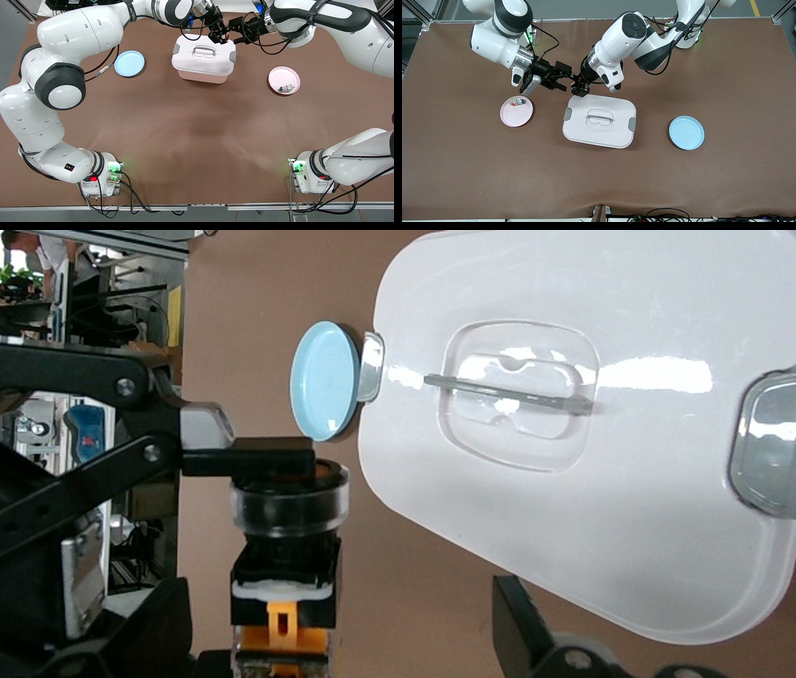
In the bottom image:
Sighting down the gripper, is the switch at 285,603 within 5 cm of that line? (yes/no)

yes

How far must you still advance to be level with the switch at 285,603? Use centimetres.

The switch at 285,603 is 3.4 cm ahead.

